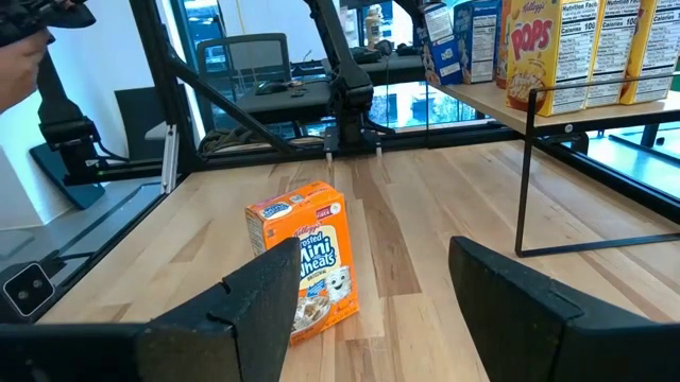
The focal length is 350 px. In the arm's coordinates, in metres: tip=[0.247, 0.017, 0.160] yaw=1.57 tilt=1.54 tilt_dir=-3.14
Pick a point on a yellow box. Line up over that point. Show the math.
Yellow box: at (617, 19)
Going straight down, the gripper lands: below the image
Offset right in the image: about 0.246 m
Offset up in the image: about 0.262 m
Image right, in the arm's axes = (cos(yaw), sin(yaw)) = (cos(1.57), sin(1.57)) = (0.001, 1.000)
Image up, in the arm's axes = (-sin(yaw), cos(yaw)) = (-1.000, 0.001)
Move = offset right * image right + offset up * image up = 0.246 * (0.001, 1.000) + 0.262 * (-1.000, 0.001) = (-0.262, 0.246) m
Goal = tip + move = (0.247, 0.017) + (-0.262, 0.246) = (-0.015, 0.263) m
Length of the move = sqrt((-0.262)^2 + 0.246^2) = 0.359 m
Lined up to begin with (within 0.02 m)? 0.359 >= 0.02, so no
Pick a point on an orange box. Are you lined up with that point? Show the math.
Orange box: at (303, 215)
Going straight down, the gripper lands: below the image
Offset right in the image: about -0.051 m
Offset up in the image: about 0.148 m
Image right, in the arm's axes = (cos(yaw), sin(yaw)) = (cos(1.57), sin(1.57)) = (0.001, 1.000)
Image up, in the arm's axes = (-sin(yaw), cos(yaw)) = (-1.000, 0.001)
Move = offset right * image right + offset up * image up = -0.051 * (0.001, 1.000) + 0.148 * (-1.000, 0.001) = (-0.148, -0.051) m
Goal = tip + move = (0.247, 0.017) + (-0.148, -0.051) = (0.099, -0.034) m
Length of the move = sqrt((-0.148)^2 + (-0.051)^2) = 0.157 m
Lined up (within 0.02 m)? 0.157 >= 0.02, so no
